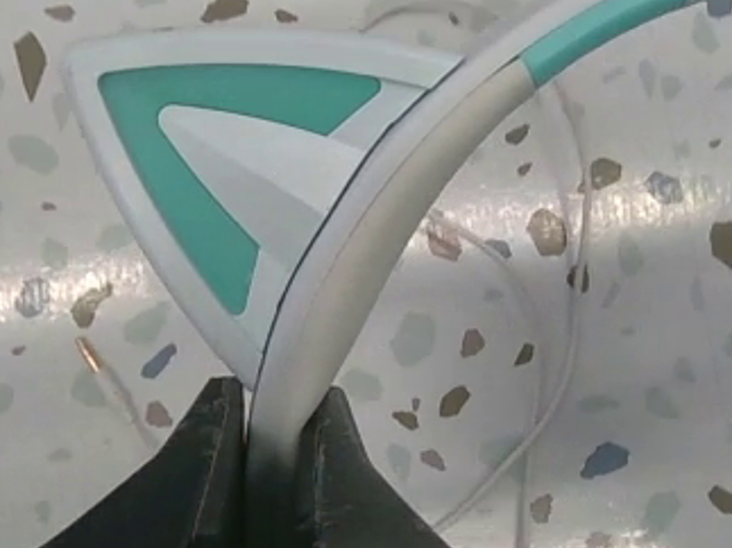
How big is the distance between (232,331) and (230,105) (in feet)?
0.108

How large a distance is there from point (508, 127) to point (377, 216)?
0.768 ft

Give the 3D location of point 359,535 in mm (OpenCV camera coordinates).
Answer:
(-1, 25, 84)

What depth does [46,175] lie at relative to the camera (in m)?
0.333

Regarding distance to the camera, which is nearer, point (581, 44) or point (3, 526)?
point (581, 44)

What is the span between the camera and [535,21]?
121 millimetres

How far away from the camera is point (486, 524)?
0.333 m

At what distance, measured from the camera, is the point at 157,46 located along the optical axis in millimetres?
123

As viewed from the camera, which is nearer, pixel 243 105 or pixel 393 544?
pixel 393 544

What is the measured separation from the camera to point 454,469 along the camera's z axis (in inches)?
13.14

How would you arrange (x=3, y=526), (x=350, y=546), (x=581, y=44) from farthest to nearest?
(x=3, y=526), (x=581, y=44), (x=350, y=546)

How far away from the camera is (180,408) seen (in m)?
0.329

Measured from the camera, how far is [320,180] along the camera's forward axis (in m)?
0.125

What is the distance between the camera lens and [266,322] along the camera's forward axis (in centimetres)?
13.0

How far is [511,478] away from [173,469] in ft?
0.820

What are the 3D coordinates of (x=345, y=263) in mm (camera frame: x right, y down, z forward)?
(-3, -1, 125)

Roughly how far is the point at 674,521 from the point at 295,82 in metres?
0.276

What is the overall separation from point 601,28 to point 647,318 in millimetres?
241

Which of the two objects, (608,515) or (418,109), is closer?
(418,109)

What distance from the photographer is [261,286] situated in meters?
0.128

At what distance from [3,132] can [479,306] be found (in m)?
0.195

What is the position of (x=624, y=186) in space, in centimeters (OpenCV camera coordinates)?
(10.0, -3.4, 34.7)

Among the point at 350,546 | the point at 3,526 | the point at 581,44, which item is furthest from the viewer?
the point at 3,526
